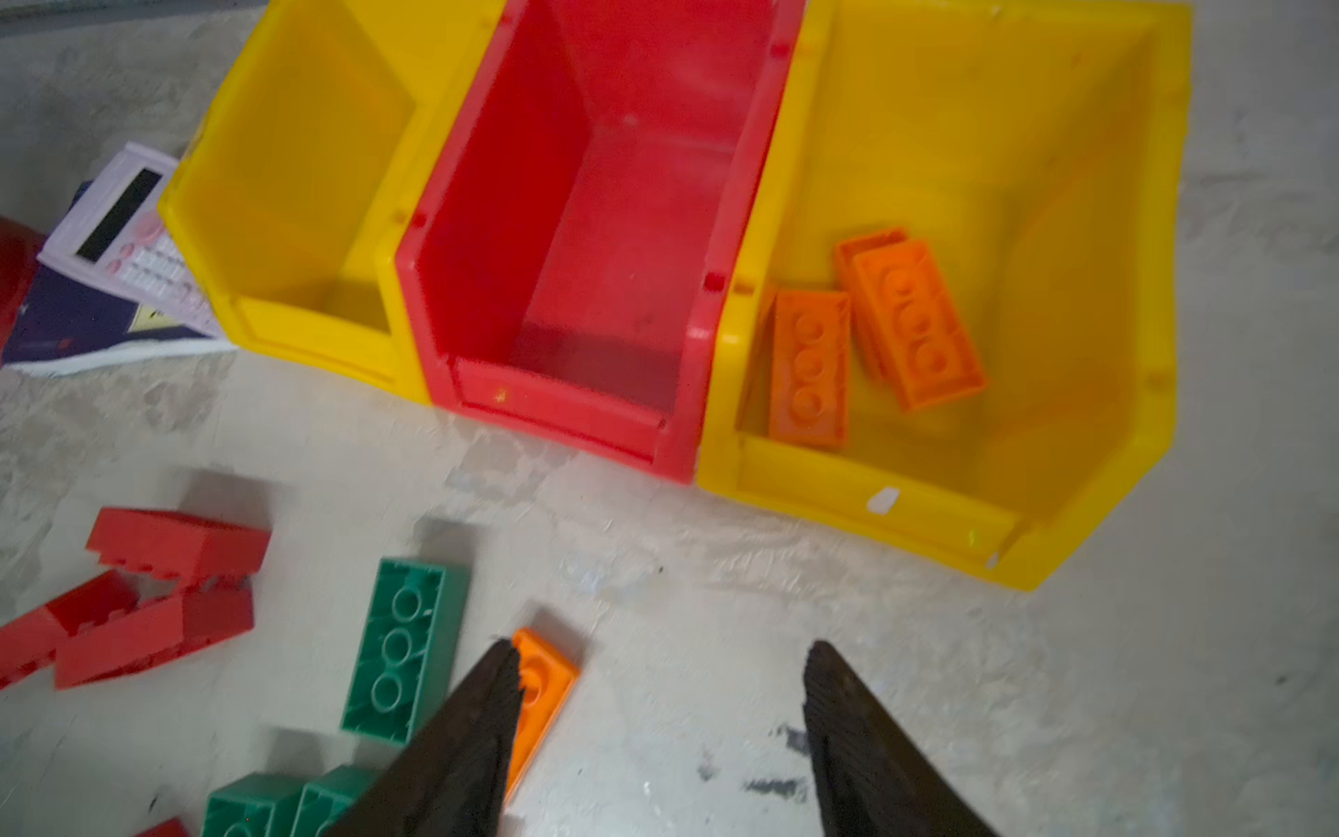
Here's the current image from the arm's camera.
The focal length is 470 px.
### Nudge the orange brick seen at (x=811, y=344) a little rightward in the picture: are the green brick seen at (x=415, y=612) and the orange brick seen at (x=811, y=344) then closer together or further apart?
further apart

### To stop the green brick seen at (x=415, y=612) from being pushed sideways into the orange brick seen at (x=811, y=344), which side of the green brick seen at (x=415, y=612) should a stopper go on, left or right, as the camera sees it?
right

